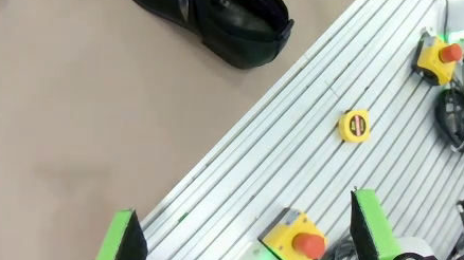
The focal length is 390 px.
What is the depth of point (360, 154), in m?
0.695
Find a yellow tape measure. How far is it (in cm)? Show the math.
Pixel: (355, 126)
Edge pixels: (353, 109), (353, 142)
Size in the image = 142 − 109 = 33 px
Actual size ≈ 5.9 cm
Depth = focal length × actual size ÷ size in the image = 390 × 5.9 ÷ 33 = 69.7 cm
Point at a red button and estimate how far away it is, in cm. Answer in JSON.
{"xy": [296, 240], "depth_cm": 54.5}
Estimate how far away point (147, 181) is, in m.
0.415
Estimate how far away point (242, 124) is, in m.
0.618
